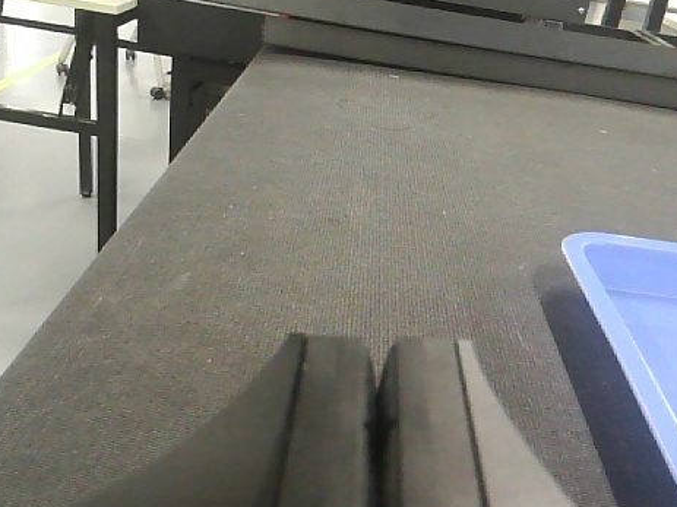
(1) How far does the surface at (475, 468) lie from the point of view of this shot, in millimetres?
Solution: About 83 mm
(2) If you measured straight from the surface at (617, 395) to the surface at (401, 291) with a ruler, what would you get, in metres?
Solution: About 0.135 m
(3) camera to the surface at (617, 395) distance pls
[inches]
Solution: About 14.4 in
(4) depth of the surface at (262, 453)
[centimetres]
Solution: About 8.1 cm
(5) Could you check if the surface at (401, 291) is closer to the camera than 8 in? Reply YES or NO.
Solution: NO
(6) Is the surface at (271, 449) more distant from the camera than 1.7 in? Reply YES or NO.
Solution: YES
